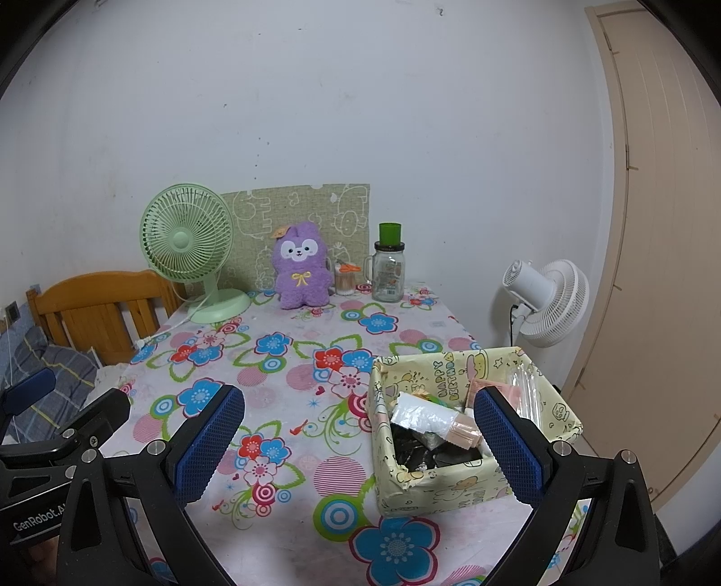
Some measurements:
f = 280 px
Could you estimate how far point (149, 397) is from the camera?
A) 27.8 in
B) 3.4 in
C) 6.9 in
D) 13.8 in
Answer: D
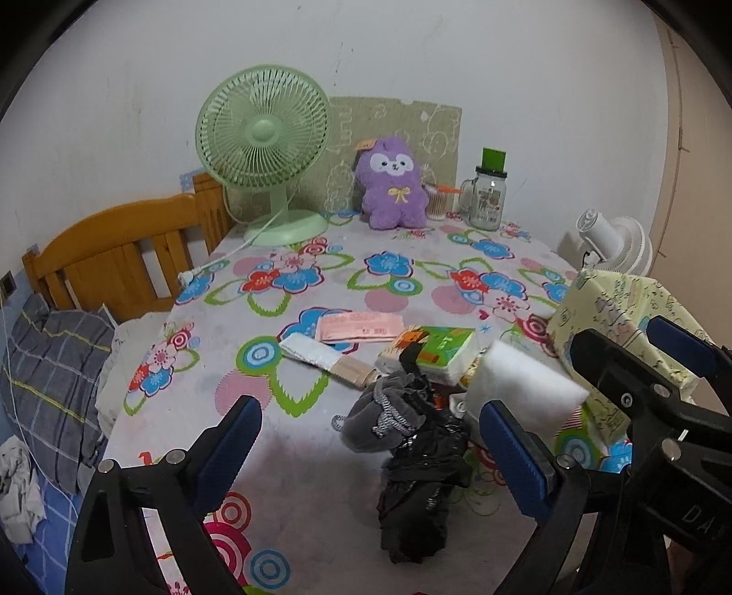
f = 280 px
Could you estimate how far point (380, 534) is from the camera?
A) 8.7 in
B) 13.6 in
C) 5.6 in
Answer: C
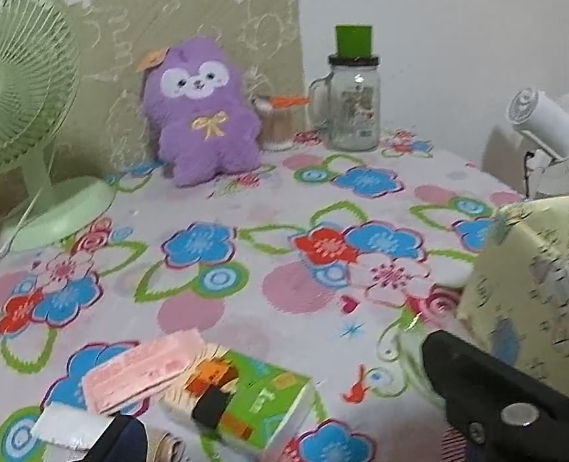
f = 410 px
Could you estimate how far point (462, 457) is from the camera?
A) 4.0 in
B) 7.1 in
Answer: B
